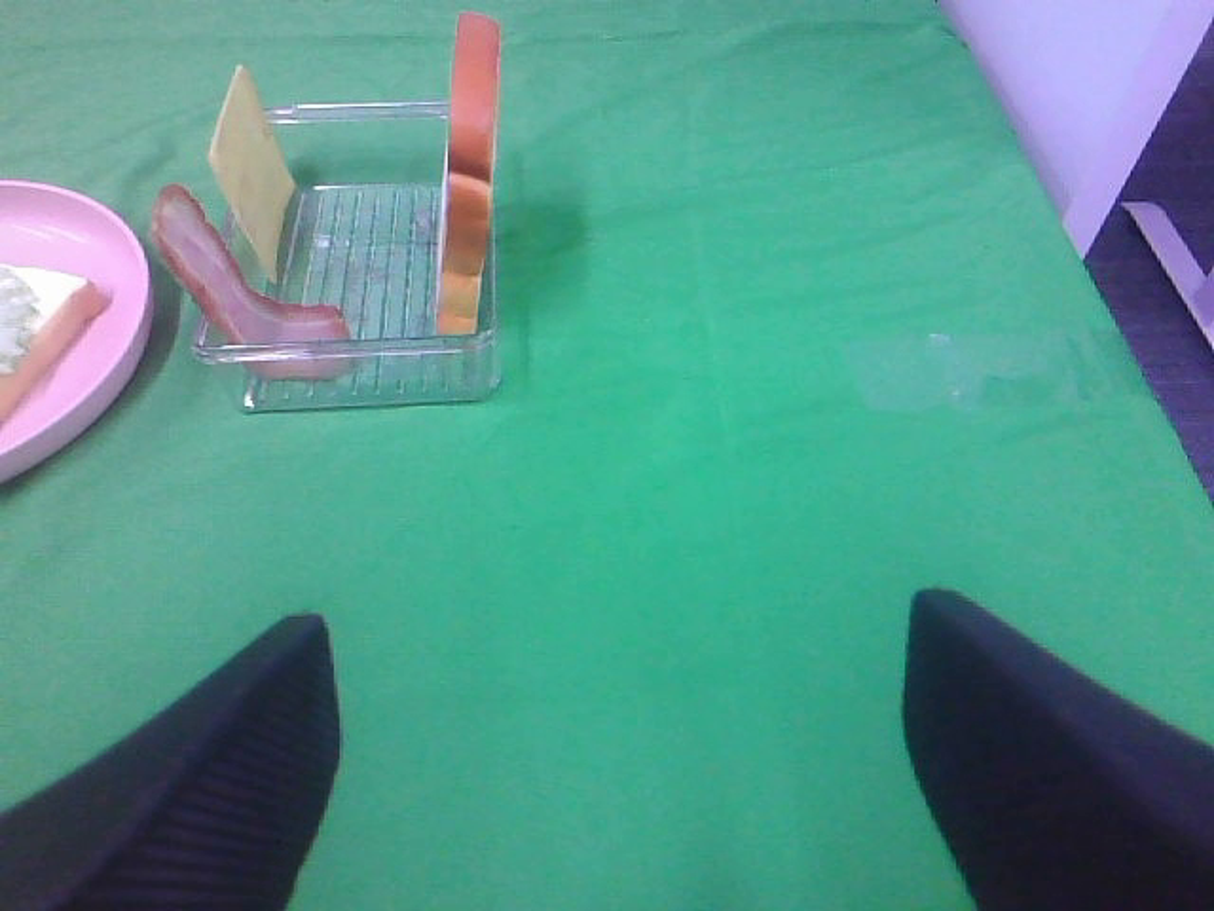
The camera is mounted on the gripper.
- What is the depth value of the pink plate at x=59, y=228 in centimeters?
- 51.0 centimetres
